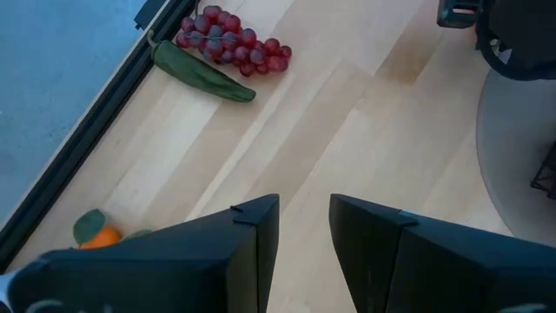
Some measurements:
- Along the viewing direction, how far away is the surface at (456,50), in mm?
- 369 millimeters
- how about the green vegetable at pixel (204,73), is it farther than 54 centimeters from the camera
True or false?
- false
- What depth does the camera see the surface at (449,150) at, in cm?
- 35.6 centimeters
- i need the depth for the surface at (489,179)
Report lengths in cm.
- 35.2 centimeters
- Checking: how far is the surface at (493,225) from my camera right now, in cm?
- 34.7 centimeters
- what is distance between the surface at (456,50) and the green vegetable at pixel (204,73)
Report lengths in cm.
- 32.8 centimeters
